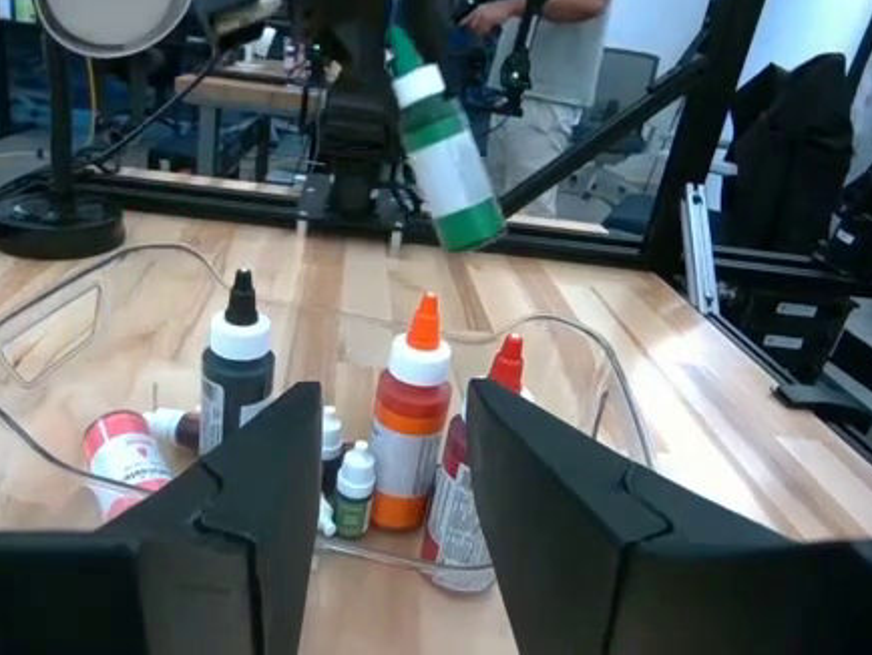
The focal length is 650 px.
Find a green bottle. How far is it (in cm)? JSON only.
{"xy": [441, 123], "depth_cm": 33.3}
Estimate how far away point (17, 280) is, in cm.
54.9
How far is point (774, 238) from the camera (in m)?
2.064
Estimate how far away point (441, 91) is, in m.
0.332
